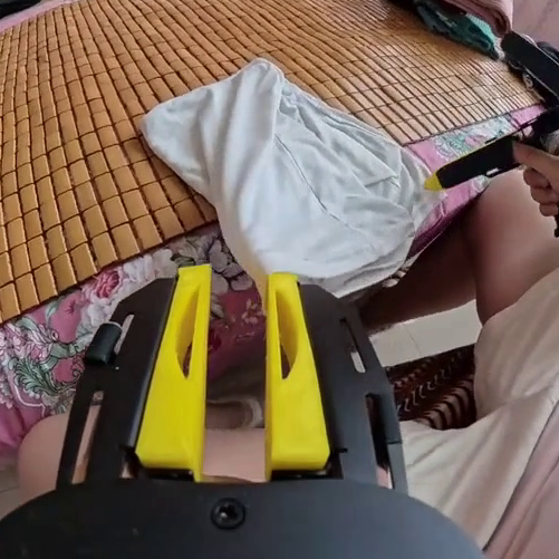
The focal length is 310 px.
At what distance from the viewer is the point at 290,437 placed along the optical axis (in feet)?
0.22

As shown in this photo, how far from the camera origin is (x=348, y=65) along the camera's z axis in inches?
17.74

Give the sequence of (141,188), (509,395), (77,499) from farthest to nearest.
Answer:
1. (141,188)
2. (509,395)
3. (77,499)

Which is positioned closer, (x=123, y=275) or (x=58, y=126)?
(x=123, y=275)

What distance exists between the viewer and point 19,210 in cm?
27.3

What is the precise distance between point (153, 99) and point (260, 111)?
148mm

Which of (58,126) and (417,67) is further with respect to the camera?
(417,67)

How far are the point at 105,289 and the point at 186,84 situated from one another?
0.31 m

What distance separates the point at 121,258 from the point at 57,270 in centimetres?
6.9

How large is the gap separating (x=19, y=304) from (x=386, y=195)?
418 millimetres

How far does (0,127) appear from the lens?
314 millimetres

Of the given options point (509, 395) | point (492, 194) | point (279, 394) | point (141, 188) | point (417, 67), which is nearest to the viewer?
point (279, 394)

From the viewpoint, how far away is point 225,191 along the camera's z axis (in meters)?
0.31

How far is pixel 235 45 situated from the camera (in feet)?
1.45

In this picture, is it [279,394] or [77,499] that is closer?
[77,499]

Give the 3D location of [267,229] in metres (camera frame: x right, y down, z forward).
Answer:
(-0.012, -0.049, 0.305)

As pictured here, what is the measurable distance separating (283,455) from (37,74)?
64.4 centimetres

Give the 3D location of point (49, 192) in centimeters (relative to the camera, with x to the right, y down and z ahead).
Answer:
(-25.8, -9.8, 28.6)

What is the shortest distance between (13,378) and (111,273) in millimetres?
144

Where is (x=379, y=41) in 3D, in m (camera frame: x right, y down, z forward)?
(0.217, -0.471, 0.511)

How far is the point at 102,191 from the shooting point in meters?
0.29

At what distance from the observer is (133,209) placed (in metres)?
0.29

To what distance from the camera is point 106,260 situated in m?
0.27
